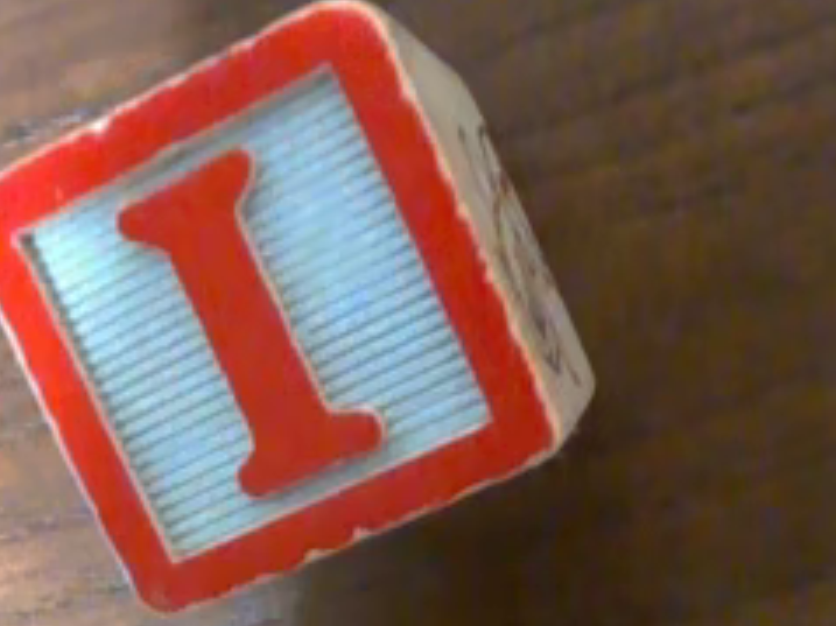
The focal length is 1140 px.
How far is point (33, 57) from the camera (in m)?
0.10
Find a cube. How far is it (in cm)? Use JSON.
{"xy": [264, 271], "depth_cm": 6.7}
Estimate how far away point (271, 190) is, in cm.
6.7
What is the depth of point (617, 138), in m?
0.09
